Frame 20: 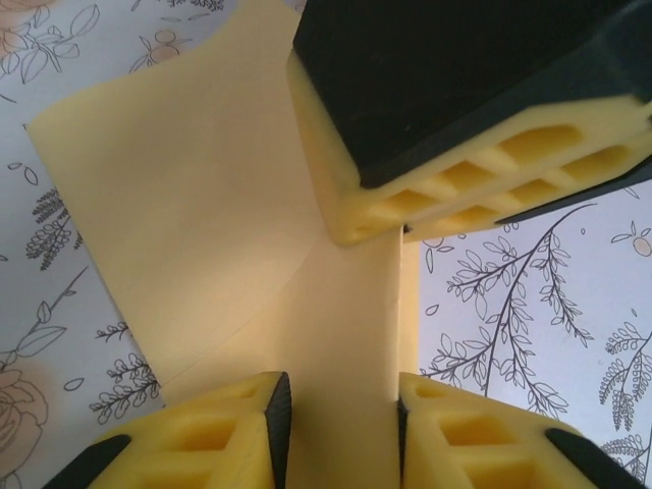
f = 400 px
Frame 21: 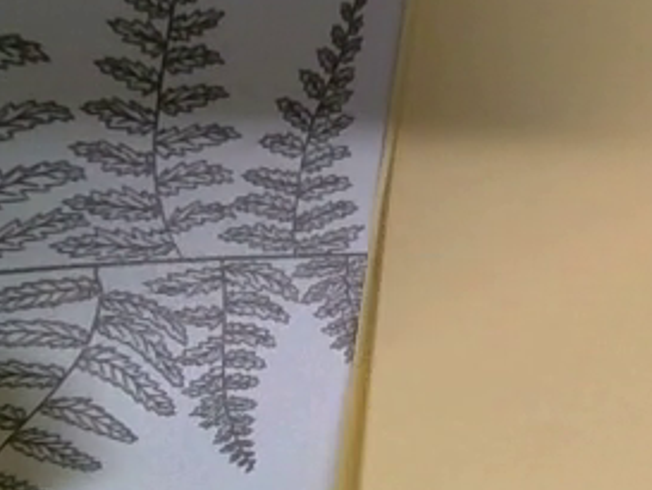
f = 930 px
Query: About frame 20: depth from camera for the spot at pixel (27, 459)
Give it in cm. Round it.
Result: 10
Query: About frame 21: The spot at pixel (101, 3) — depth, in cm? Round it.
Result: 9
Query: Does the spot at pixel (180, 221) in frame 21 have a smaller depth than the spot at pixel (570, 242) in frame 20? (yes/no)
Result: Yes
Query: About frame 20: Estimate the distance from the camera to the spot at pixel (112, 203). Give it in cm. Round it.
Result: 13
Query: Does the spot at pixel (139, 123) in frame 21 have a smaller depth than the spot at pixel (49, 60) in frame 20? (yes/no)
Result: Yes
